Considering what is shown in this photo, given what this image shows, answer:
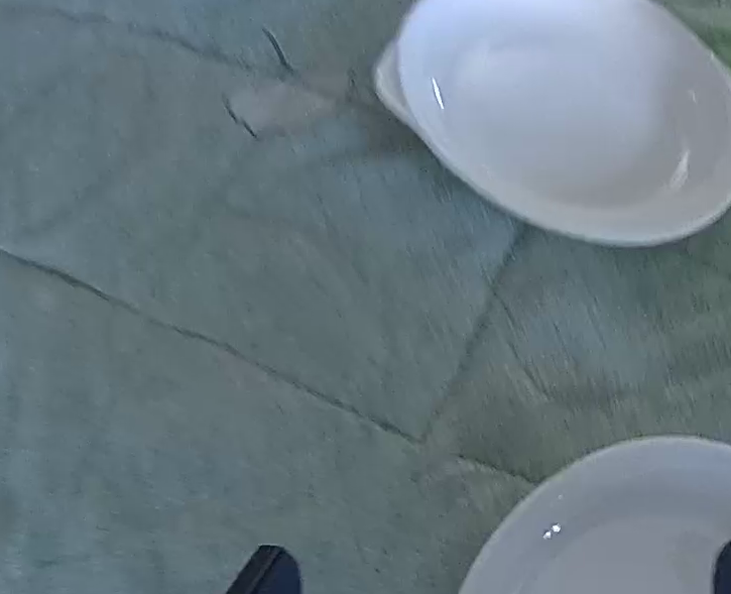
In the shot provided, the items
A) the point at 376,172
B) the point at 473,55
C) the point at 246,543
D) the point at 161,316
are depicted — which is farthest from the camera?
the point at 473,55

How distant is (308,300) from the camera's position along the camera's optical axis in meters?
0.18

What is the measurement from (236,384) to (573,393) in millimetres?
99

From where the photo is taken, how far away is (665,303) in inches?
7.41

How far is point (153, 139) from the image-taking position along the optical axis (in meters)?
0.20

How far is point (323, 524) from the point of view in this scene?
15.8 centimetres

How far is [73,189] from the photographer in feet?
0.65

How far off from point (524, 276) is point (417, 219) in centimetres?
3.8

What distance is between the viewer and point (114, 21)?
0.23 metres

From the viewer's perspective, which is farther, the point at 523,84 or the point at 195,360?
the point at 523,84

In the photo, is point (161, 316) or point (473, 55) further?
point (473, 55)

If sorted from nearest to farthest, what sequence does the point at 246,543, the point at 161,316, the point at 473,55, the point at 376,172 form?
the point at 246,543 < the point at 161,316 < the point at 376,172 < the point at 473,55

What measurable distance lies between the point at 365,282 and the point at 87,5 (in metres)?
0.18

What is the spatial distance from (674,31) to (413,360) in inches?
7.86

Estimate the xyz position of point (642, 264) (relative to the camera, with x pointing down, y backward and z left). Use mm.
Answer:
(-12, -193, -92)

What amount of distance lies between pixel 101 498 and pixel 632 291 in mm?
176

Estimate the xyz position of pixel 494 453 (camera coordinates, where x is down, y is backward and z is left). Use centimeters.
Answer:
(4.4, -16.7, -3.6)

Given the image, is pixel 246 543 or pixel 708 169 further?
pixel 708 169

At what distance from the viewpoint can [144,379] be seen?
17.2cm

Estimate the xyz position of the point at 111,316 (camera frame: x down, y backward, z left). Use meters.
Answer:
(0.004, -0.179, 0.079)

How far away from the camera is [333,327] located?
0.18m

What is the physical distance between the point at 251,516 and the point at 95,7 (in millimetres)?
219

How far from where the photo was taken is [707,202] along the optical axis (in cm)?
20.2
